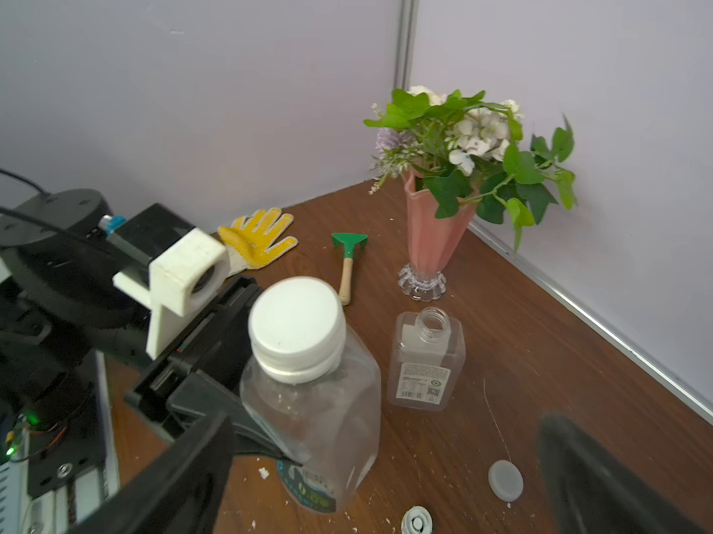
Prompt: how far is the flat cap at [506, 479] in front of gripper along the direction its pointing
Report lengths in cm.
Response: About 19.4 cm

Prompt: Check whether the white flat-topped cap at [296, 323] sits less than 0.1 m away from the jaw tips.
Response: Yes

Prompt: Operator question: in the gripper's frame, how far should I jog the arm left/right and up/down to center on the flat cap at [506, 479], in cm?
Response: 17.0 cm to the right, then 35.2 cm down

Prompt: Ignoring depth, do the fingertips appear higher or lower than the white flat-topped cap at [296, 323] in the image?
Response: Lower

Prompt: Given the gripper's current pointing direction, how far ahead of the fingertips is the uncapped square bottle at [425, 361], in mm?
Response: About 239 mm

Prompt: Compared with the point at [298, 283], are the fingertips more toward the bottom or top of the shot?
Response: Bottom

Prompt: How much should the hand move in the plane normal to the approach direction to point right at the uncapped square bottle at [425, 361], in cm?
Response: 6.5 cm to the right, then 21.1 cm down

